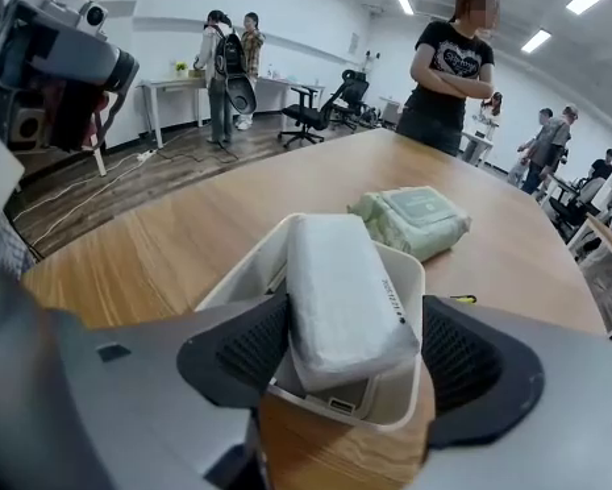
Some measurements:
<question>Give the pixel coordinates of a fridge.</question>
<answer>I can't find the fridge in this picture.</answer>
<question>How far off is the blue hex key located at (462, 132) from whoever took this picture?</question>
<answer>I can't see the blue hex key here.</answer>
